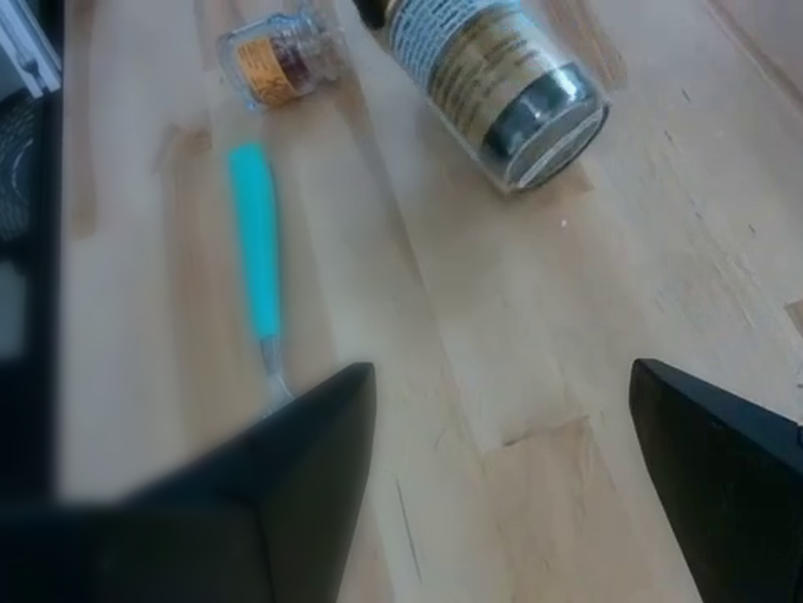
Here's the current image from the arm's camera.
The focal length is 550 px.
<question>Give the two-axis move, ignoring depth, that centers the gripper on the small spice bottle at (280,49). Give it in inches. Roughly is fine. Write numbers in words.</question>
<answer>Left by four inches, then up by three inches.</answer>
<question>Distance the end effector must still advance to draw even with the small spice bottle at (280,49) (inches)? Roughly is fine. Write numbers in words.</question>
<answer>Eight inches.</answer>
